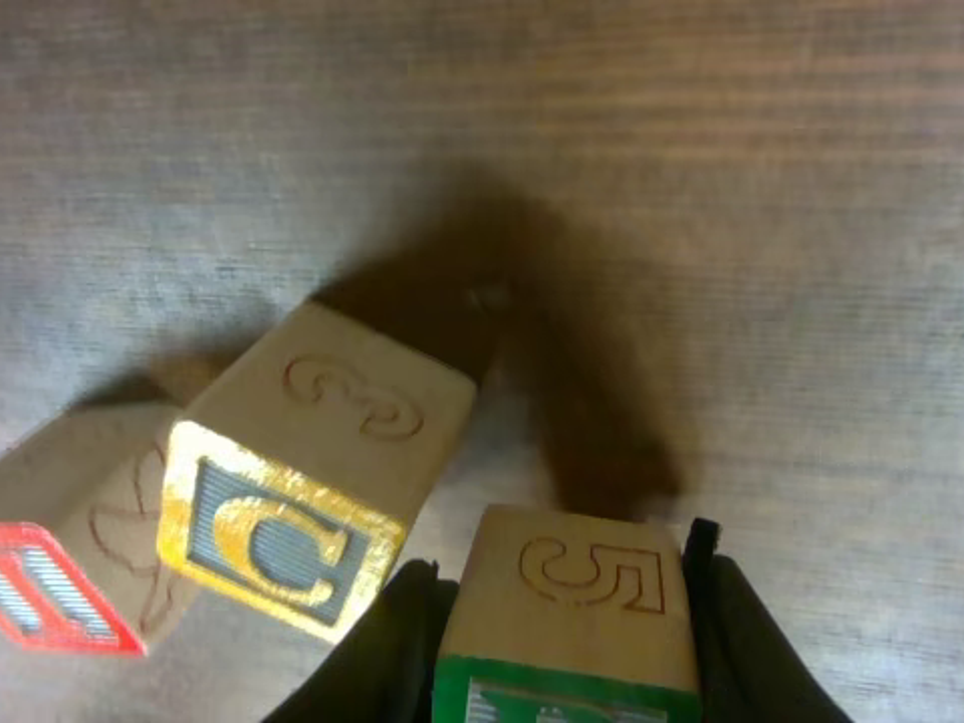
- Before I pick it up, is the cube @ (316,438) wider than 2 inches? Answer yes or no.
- no
